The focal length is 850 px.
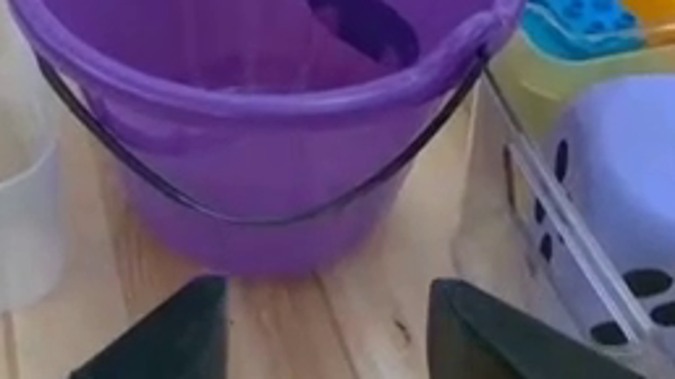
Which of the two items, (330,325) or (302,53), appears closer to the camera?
(330,325)

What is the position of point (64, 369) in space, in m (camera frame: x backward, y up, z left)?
(-0.312, -0.068, 0.103)

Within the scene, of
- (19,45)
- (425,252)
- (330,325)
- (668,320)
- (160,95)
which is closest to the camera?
(160,95)

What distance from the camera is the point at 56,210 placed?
0.959ft

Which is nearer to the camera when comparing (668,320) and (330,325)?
(668,320)

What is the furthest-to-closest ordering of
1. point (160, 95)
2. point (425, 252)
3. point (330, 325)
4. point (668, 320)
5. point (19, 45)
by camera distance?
point (19, 45), point (425, 252), point (330, 325), point (668, 320), point (160, 95)

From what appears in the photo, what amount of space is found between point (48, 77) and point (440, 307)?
20.4cm

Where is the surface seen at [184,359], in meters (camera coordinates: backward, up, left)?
(-0.079, -0.016, 0.015)

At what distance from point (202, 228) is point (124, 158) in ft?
0.14

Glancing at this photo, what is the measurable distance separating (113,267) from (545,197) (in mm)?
175

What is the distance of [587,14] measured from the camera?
39.6 cm

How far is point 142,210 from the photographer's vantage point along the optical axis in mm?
325

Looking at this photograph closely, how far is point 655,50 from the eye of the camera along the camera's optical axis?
0.35m

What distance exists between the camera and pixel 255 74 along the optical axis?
1.272 feet

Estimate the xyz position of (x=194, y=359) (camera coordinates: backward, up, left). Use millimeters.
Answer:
(-80, -16, 14)

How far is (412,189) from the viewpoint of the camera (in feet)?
1.25

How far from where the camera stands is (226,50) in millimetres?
378

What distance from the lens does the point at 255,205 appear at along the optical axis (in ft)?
0.86

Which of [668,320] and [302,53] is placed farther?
[302,53]

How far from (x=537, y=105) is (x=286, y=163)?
154mm

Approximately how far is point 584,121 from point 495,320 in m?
0.23

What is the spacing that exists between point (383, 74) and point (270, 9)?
5.8cm

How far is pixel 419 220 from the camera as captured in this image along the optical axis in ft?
1.22
